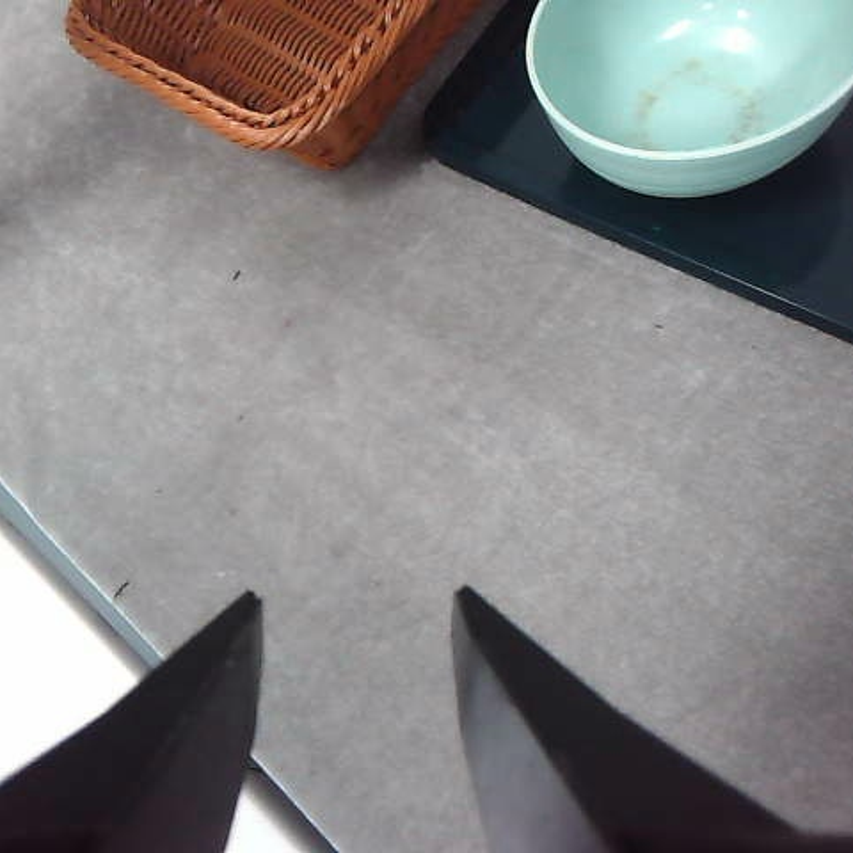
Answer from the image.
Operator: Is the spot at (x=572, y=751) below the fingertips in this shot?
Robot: yes
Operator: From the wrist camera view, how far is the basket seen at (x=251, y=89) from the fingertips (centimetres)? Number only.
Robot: 36.9
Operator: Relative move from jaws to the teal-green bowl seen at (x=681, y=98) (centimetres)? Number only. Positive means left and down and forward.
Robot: (-13.9, -7.7, 26.4)
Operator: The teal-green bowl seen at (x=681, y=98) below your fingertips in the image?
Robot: no
